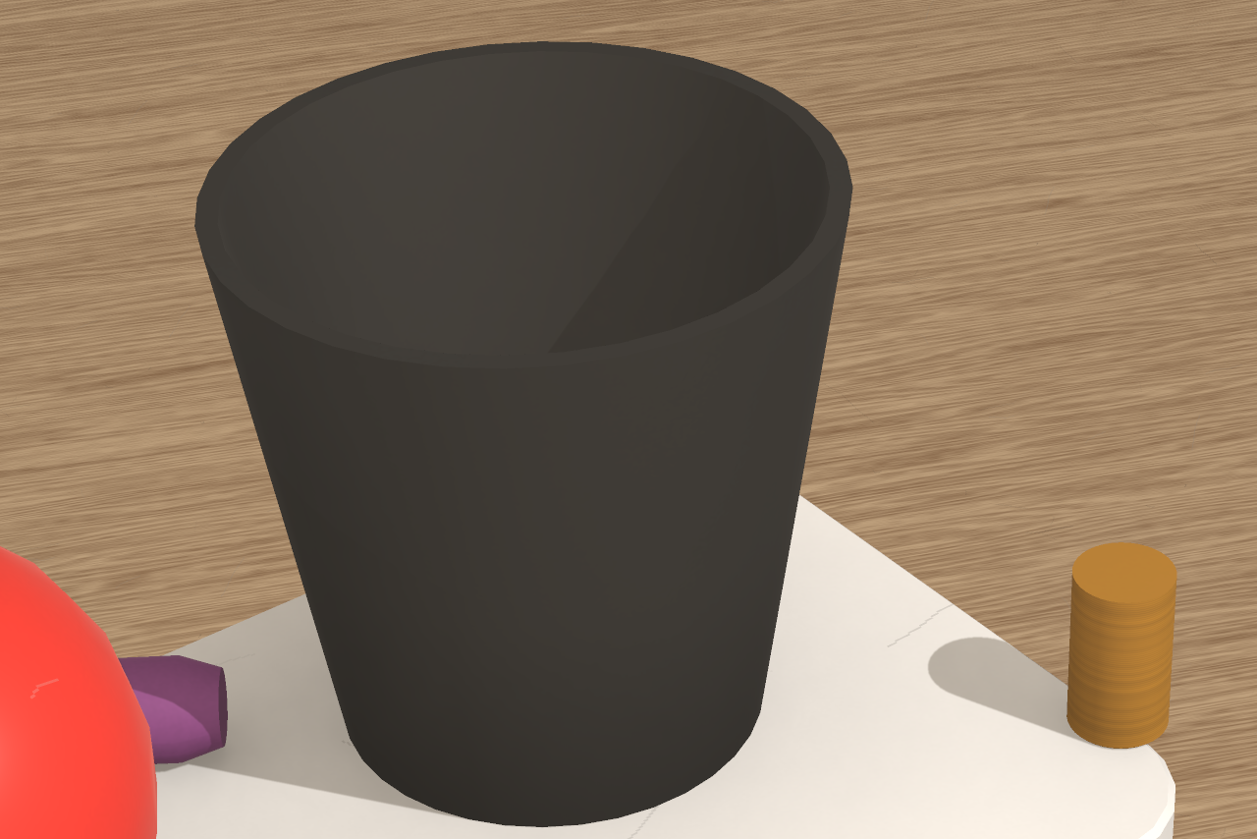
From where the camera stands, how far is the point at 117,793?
17.07 inches

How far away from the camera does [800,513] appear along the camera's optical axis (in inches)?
21.78

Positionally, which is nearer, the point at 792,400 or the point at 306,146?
the point at 792,400

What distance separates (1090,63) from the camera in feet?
10.69

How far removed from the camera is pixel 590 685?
0.47 m

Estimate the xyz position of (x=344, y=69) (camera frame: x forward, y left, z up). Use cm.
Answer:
(330.2, 26.0, 32.0)

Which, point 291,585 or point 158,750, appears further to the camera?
point 291,585

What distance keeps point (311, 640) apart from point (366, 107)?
8.1cm

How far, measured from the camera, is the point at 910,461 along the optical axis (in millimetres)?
2733

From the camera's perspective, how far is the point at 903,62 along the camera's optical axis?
10.741ft

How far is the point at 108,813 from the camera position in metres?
0.43

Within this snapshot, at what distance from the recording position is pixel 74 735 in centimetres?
42.8

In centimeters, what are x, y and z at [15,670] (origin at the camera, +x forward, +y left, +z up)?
(42.6, 7.2, -3.0)

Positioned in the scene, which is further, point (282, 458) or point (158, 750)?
point (158, 750)

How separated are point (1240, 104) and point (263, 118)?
9.073 ft

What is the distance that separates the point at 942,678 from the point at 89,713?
13.8cm

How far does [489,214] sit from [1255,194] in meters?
2.60

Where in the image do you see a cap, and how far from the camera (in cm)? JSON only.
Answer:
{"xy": [1120, 644], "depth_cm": 49.2}
